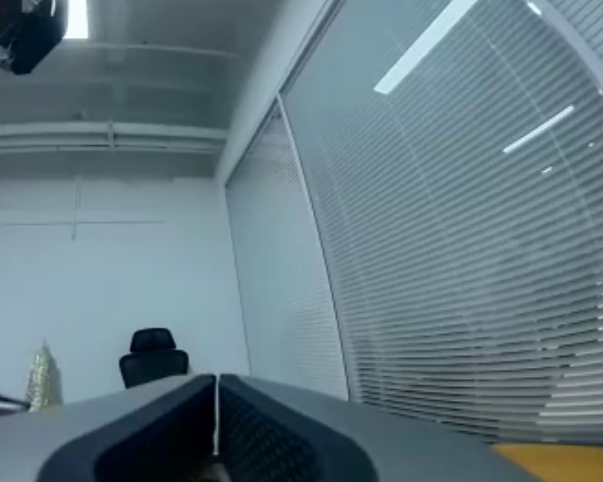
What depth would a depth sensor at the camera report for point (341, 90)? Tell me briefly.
Around 116.2 cm.
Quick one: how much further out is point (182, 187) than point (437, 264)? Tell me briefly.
My estimate is 164.4 cm.
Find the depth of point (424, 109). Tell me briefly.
I'd say 85.9 cm.
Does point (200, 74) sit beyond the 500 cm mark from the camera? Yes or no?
No.
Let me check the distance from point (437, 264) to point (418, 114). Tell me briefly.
Approximately 47.8 cm.
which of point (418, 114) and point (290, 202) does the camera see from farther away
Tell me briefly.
My answer is point (290, 202).
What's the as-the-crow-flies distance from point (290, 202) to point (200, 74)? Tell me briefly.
Estimated: 189.2 cm.
